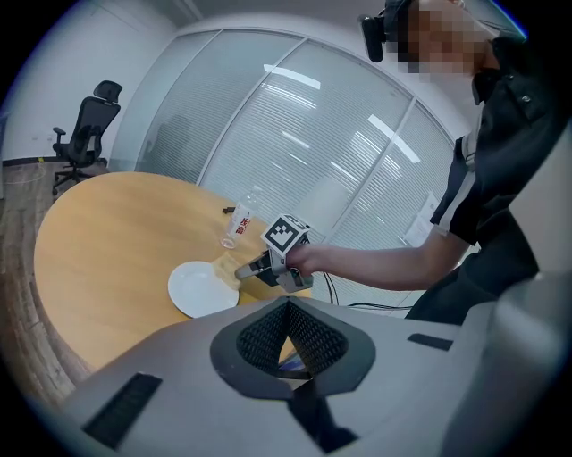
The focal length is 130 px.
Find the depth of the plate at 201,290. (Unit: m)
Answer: Roughly 0.244 m
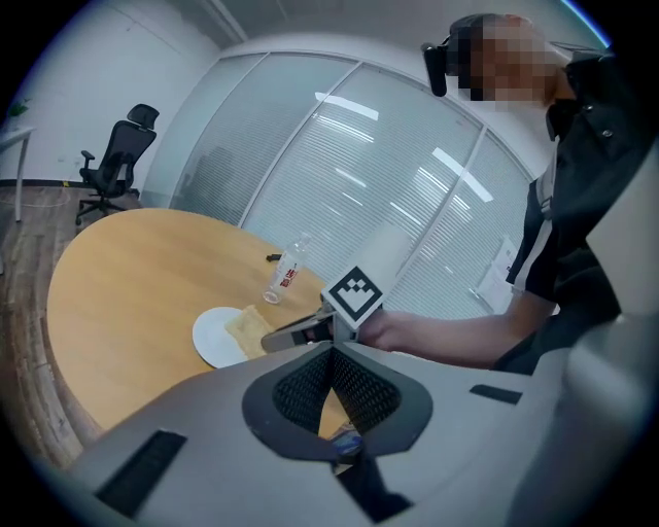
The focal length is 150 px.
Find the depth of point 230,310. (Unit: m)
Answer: Roughly 0.311 m
